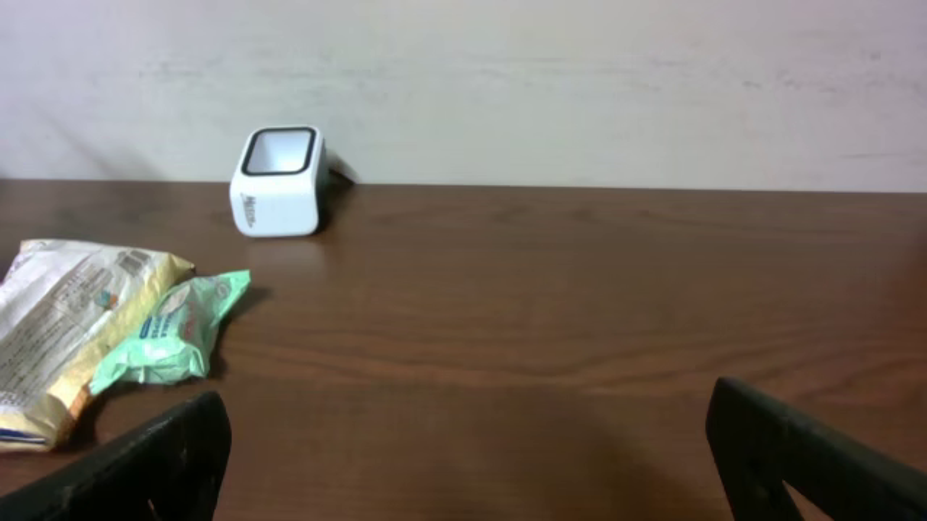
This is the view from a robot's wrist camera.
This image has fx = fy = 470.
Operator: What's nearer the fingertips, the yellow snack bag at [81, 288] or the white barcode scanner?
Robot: The yellow snack bag.
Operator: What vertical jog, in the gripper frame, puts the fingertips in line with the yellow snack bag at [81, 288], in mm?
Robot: Down 85 mm.
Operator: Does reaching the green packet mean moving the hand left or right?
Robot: Left.
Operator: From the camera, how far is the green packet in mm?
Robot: 304 mm.
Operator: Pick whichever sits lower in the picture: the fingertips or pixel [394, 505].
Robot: Pixel [394, 505].
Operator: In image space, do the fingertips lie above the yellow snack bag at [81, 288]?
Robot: No.
